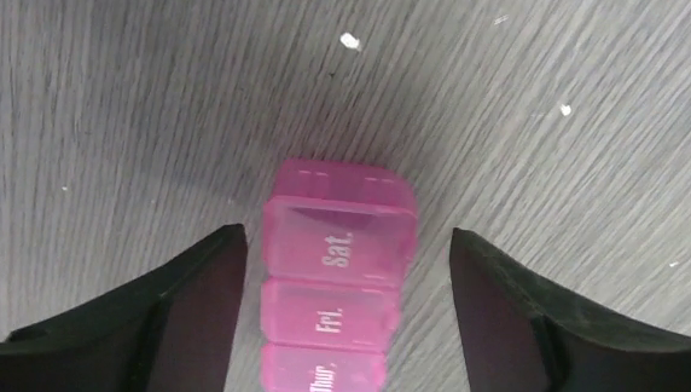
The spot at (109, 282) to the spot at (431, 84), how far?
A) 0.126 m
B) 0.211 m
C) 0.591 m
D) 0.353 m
A
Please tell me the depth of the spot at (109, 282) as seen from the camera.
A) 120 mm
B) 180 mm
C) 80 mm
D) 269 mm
B
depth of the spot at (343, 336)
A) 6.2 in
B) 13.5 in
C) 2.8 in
A
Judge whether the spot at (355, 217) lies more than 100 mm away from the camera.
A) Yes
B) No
A
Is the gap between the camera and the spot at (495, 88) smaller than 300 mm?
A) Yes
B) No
A
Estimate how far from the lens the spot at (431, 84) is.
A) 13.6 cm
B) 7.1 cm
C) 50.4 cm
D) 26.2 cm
A
